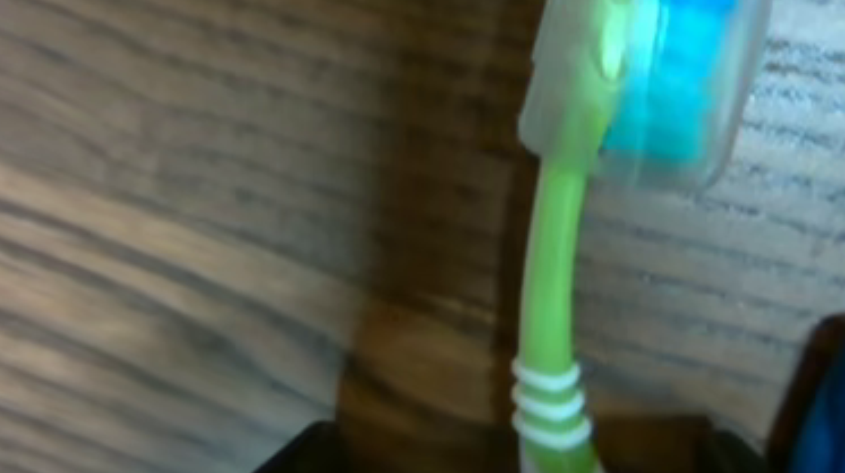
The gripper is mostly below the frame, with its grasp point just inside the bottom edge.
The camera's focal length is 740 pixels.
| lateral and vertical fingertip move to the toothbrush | 1 inch right / 2 inches up. |
